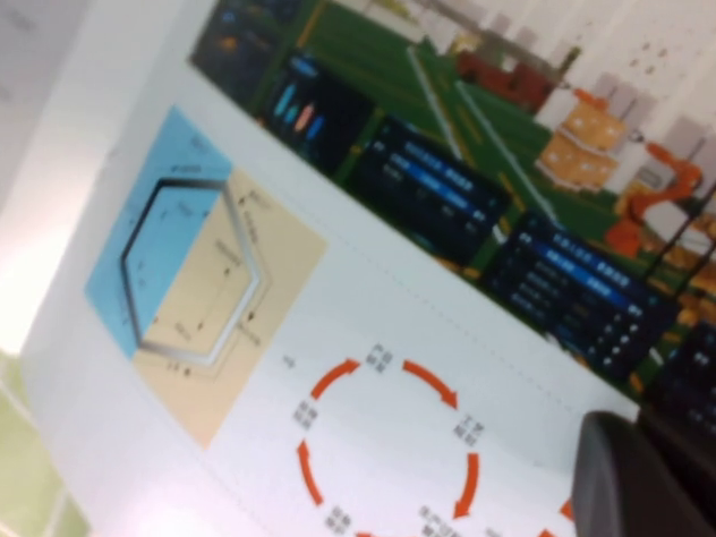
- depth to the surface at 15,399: 181 millimeters
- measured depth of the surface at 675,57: 105 millimeters
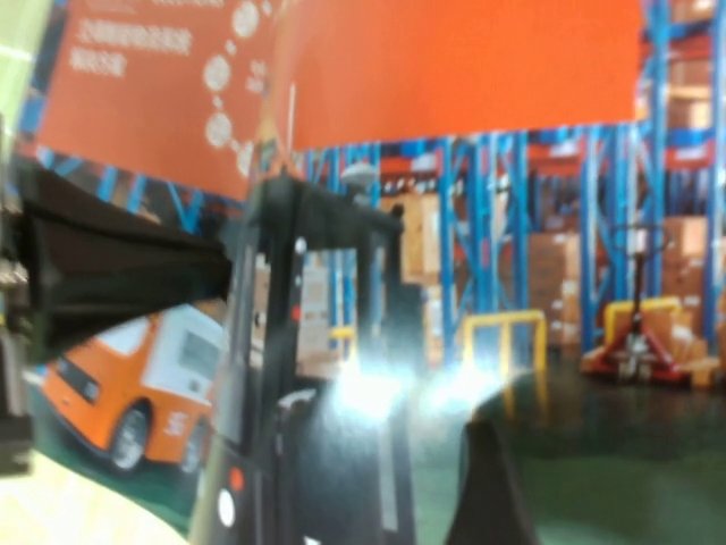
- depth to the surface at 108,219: 254 millimeters
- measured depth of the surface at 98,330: 265 millimeters
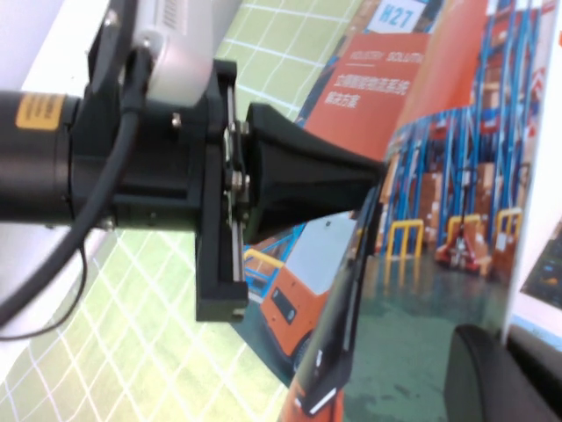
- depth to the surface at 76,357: 580 millimeters
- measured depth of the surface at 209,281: 208 millimeters
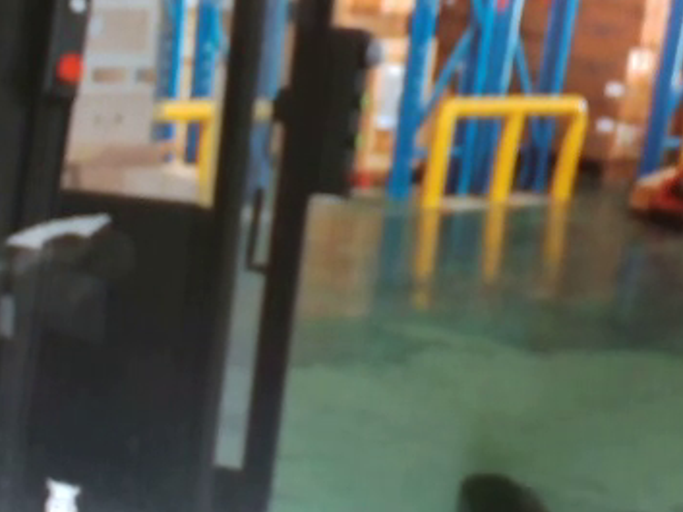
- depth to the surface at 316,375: 133 millimeters
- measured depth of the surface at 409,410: 132 millimeters
